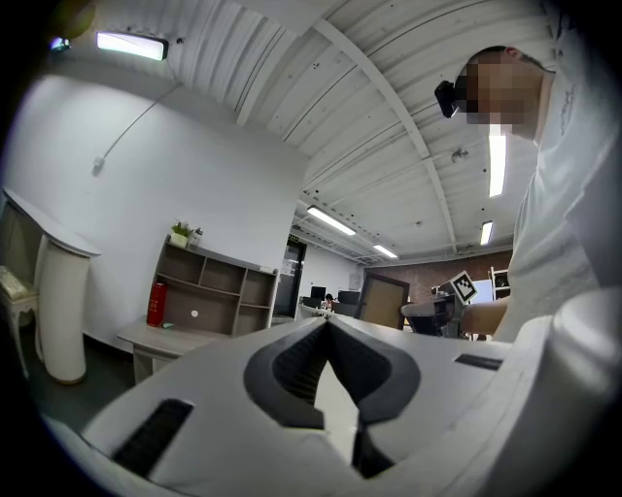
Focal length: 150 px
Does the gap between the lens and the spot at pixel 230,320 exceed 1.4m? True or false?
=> False.
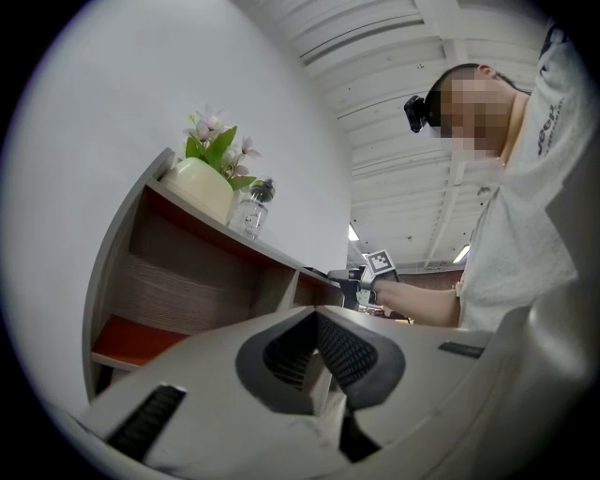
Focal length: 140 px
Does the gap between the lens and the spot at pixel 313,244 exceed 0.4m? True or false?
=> True.
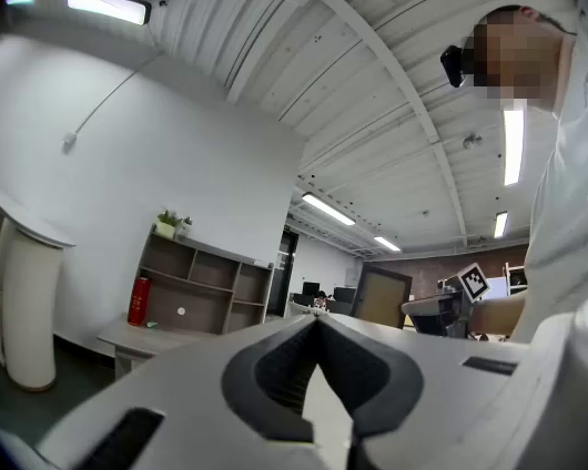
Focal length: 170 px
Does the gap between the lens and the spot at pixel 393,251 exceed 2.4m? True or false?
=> True.
